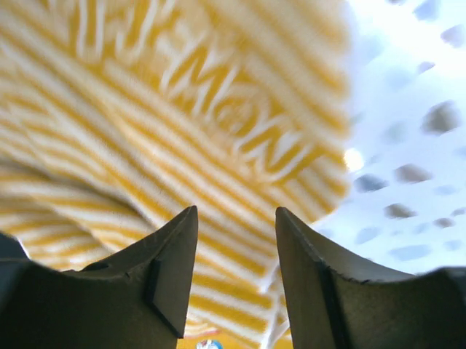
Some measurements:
How far is the striped towel @ (146, 109) from me, looking through this camera?
A) 0.211 meters
B) 0.344 meters
A
can u tell if the striped towel @ (146, 109) is left or right of gripper
A) left
B) right
A
